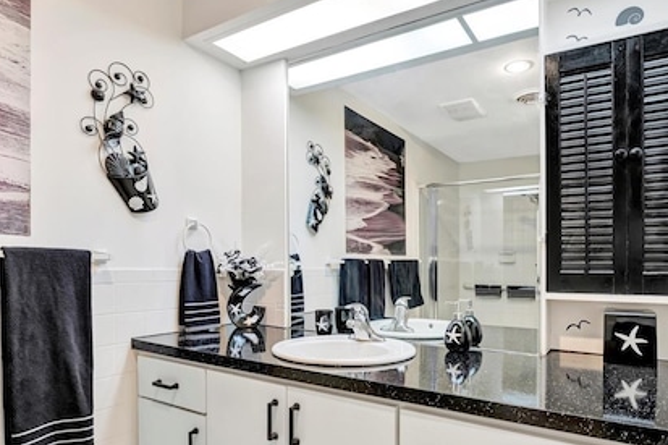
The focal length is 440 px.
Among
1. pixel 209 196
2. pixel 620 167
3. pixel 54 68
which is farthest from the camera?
pixel 209 196

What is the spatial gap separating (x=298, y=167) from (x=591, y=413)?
5.25ft

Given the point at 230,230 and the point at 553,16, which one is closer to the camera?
the point at 553,16

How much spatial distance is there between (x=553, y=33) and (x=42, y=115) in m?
1.74

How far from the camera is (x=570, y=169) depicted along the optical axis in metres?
1.42

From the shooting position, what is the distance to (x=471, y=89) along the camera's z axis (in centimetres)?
174

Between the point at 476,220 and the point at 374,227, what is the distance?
0.46m

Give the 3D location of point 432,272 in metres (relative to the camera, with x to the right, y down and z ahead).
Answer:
(0.40, 0.21, 1.75)

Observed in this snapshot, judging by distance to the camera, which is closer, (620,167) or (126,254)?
(620,167)

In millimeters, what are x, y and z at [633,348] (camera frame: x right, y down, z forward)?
(899, 380, 1249)

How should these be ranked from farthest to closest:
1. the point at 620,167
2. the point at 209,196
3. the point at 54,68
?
the point at 209,196, the point at 54,68, the point at 620,167

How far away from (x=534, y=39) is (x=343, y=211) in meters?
0.99

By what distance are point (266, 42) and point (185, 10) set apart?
0.37 m

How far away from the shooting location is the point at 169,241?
6.29ft

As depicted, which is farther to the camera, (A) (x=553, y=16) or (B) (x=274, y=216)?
(B) (x=274, y=216)

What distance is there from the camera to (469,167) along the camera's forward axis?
1698 millimetres

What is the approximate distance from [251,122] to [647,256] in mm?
1757

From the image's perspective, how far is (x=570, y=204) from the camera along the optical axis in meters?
1.40

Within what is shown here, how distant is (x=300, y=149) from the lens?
84.2 inches

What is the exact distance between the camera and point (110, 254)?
1.69 m

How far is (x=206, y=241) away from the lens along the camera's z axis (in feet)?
6.79

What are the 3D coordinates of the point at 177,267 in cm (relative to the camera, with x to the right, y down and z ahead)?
(-67, 21, 194)

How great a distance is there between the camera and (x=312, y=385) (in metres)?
1.20
